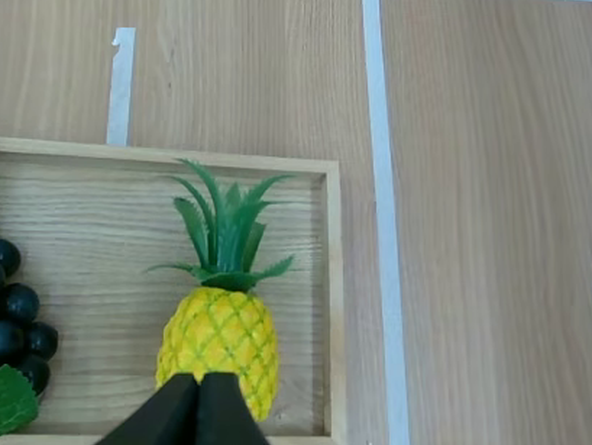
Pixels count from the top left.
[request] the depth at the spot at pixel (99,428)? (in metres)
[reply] Maybe 0.276 metres.
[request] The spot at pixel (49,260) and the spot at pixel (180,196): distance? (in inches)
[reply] Straight line: 3.1 inches.
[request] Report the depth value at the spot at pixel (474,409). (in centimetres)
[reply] 32.5 centimetres, roughly.
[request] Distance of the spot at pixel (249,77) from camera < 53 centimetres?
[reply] yes
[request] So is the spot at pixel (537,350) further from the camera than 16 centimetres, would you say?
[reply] yes
